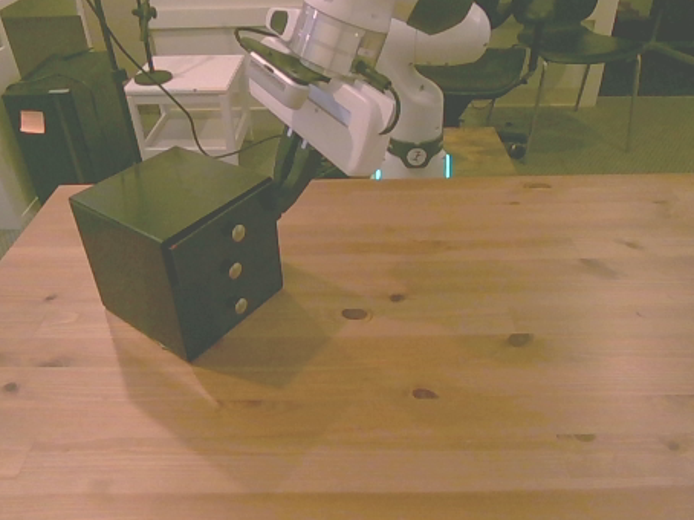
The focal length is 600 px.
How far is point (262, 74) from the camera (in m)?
0.654
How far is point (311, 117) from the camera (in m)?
0.597
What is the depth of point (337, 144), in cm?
57.0
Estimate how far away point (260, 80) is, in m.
0.657
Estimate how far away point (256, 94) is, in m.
0.665
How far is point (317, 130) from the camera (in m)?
0.590
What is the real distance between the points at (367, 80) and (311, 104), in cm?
7.0
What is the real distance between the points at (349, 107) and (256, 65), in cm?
15.6
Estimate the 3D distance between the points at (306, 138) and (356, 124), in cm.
7.4
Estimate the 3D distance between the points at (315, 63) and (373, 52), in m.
0.056
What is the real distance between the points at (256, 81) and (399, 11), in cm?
17.2
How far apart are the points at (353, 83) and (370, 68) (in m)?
0.024
